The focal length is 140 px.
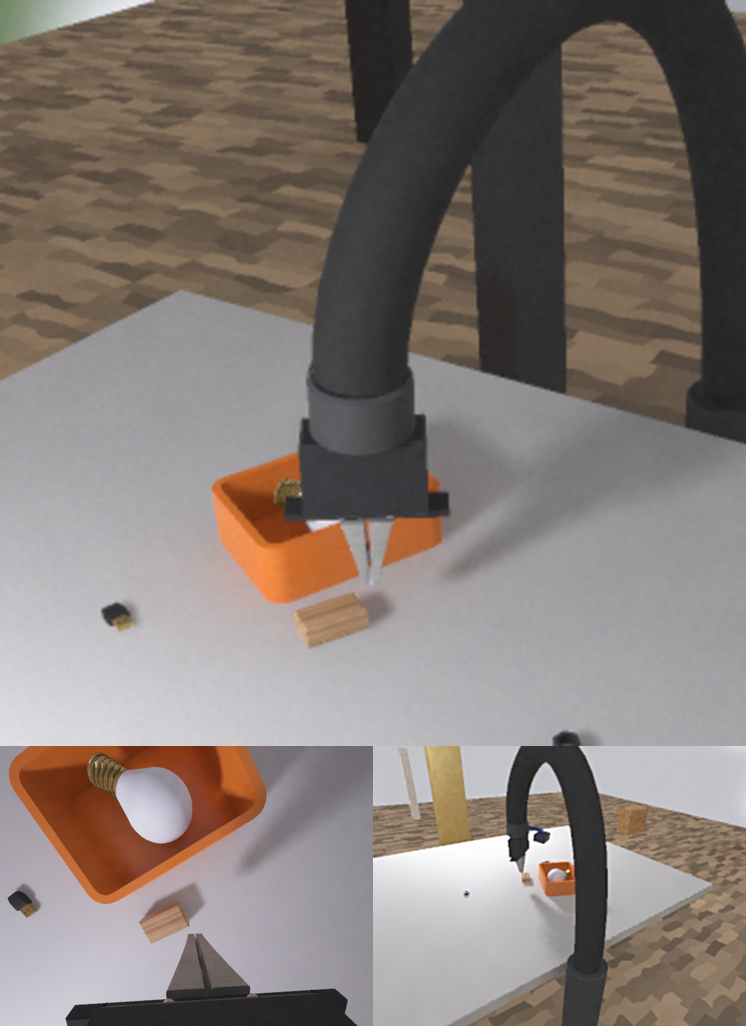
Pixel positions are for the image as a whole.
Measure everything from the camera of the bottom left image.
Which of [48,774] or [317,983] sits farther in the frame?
[317,983]

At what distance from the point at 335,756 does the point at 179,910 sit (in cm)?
22.6

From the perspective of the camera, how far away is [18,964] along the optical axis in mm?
178

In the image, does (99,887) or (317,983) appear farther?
(317,983)

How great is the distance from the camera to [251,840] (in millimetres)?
155

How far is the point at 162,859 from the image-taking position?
156mm

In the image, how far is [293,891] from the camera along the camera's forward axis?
16.4cm

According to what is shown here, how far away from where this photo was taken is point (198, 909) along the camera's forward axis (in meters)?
0.167

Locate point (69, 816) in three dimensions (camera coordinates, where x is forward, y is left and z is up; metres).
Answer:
(0.135, 0.113, 0.068)

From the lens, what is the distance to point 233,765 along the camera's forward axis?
0.354ft

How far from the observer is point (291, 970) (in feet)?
0.588

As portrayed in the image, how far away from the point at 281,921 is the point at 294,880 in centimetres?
5.2

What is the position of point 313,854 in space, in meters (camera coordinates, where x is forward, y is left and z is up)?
(0.157, -0.143, 0.035)

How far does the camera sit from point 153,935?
15.4 cm

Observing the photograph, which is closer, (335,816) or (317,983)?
(335,816)

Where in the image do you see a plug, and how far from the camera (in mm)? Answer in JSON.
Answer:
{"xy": [22, 903], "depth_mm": 159}

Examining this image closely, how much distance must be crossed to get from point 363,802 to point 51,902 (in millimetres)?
367

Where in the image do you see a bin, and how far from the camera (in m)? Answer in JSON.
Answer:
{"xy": [105, 825], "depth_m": 0.150}

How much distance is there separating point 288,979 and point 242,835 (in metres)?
0.193

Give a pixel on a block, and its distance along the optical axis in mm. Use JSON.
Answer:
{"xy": [164, 922], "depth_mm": 152}

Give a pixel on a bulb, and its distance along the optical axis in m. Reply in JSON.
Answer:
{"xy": [145, 797], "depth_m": 0.094}
